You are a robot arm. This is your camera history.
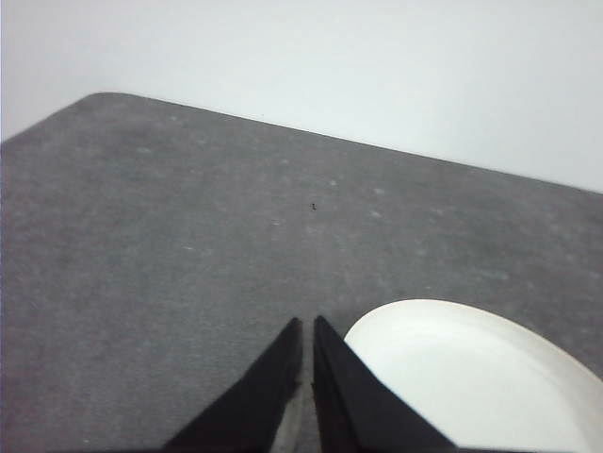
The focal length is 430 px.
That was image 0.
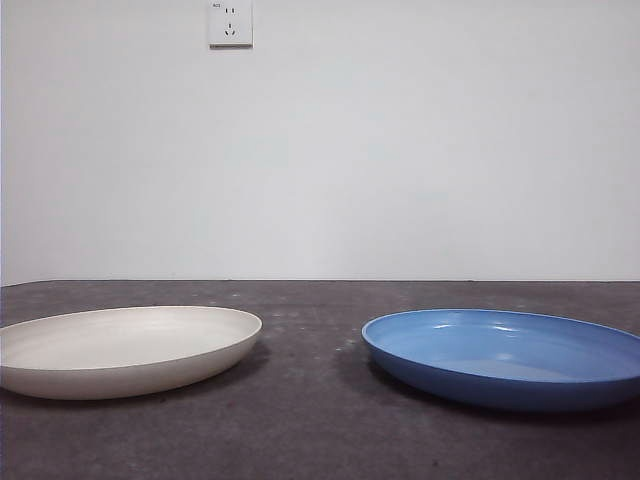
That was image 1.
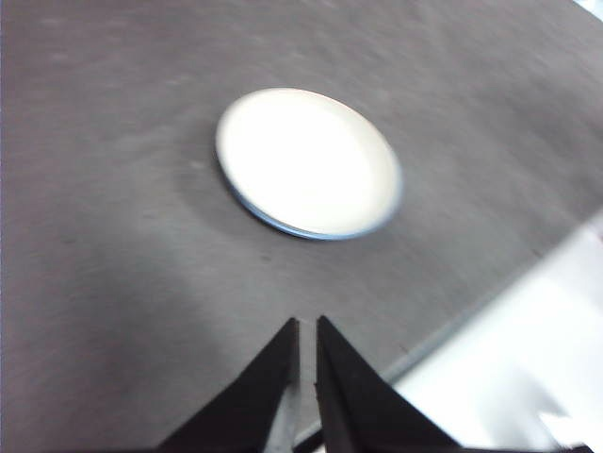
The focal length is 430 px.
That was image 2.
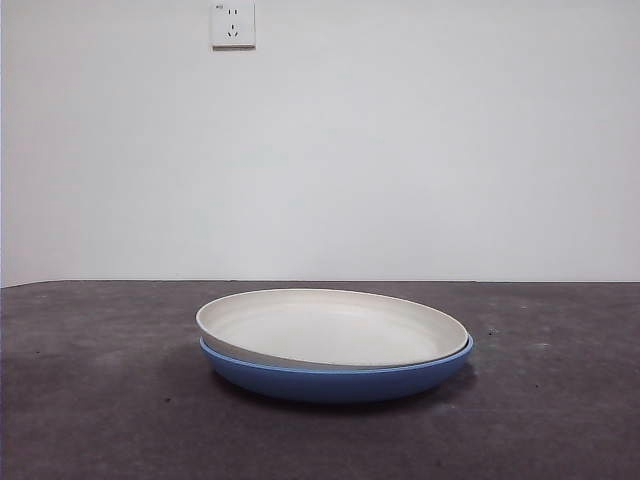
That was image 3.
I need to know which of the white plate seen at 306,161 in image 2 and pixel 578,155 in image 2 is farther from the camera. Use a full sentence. Ranking the white plate seen at 306,161 in image 2 and pixel 578,155 in image 2 by depth, the farther comes out as pixel 578,155 in image 2.
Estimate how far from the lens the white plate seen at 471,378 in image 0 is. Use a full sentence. The white plate seen at 471,378 in image 0 appears at a camera distance of 30.6 centimeters.
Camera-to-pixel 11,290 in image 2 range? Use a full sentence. Looking through the camera, pixel 11,290 in image 2 is about 36.5 centimeters away.
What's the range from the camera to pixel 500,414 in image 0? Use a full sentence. Judging by eye, pixel 500,414 in image 0 is 28.4 centimeters from the camera.
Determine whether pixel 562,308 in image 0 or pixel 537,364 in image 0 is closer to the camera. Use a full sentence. When pixel 562,308 in image 0 and pixel 537,364 in image 0 are compared by distance to the camera, the closer is pixel 537,364 in image 0.
